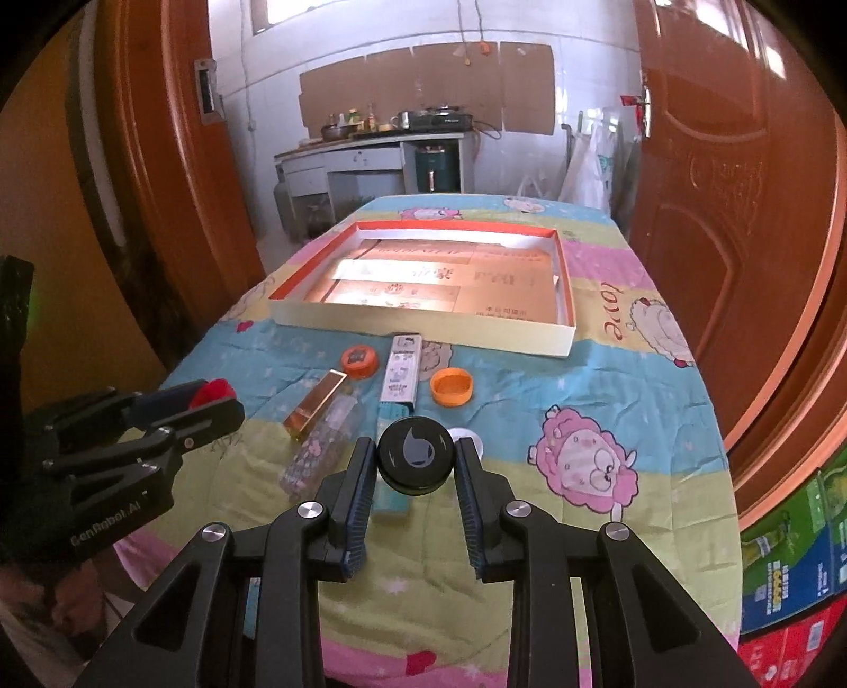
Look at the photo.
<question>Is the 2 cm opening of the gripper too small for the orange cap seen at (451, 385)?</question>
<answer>Yes.</answer>
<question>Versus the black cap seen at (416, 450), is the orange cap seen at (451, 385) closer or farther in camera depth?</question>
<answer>Farther.</answer>
